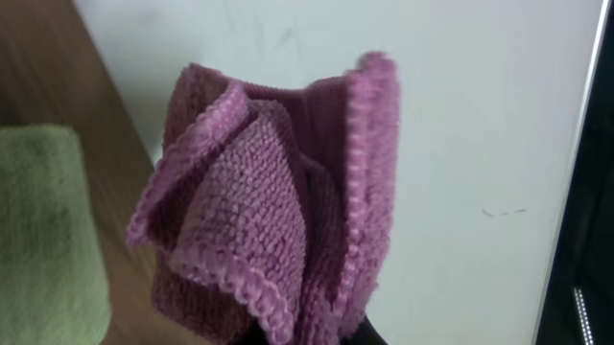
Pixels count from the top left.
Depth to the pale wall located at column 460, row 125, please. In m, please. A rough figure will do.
0.31
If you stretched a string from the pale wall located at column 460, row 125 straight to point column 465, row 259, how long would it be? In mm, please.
157
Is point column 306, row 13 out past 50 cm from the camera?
No.
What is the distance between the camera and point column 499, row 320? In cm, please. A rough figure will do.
39
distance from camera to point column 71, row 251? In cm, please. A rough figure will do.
16
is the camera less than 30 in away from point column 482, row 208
Yes.
